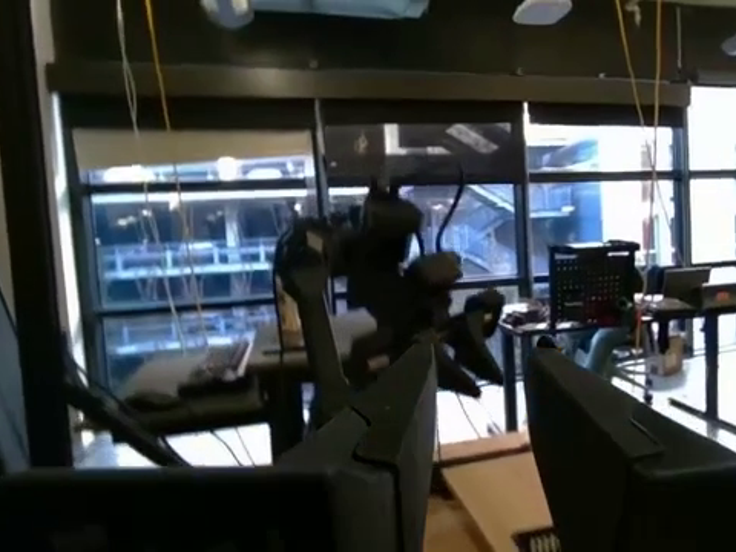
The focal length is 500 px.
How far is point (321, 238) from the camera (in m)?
0.70
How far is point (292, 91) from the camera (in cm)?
355.8
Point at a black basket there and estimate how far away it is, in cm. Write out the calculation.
Pixel: (591, 269)
Edge pixels: (594, 244), (594, 325)
Apparent span = 325 − 244 = 81 px
Actual span ≈ 42.5 cm
Distance = focal length × actual span ÷ apparent span = 500 × 42.5 ÷ 81 = 262.3 cm
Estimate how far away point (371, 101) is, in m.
3.76
